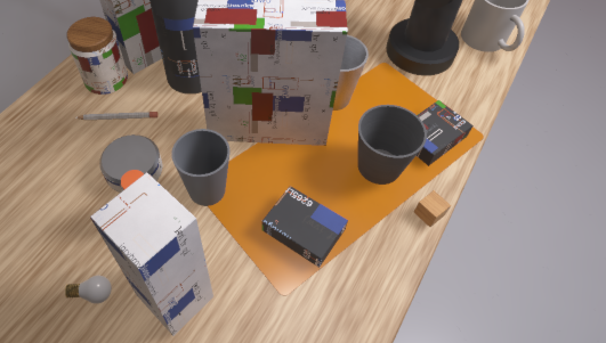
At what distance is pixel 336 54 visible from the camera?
1.939ft

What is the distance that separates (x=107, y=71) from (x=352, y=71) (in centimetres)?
37.3

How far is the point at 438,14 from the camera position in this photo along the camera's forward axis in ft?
2.50

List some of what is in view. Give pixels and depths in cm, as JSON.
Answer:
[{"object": "box", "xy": [304, 226], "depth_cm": 64.3}, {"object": "cup", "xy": [389, 139], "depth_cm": 73.0}, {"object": "block", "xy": [431, 209], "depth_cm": 67.2}]

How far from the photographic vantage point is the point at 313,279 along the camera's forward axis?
63.7 cm

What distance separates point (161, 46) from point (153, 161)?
0.18m

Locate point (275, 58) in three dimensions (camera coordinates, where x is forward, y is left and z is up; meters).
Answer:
(0.596, 0.034, 0.138)

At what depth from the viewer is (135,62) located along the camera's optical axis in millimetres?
786

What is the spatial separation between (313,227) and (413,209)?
15.2 centimetres

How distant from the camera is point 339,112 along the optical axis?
78.7 centimetres

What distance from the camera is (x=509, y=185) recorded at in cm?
157.8

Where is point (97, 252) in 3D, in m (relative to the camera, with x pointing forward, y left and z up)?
(0.630, 0.271, -0.108)

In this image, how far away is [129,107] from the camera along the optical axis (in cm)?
76.4

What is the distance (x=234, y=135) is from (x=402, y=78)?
304mm

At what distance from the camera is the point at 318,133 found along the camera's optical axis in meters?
0.72
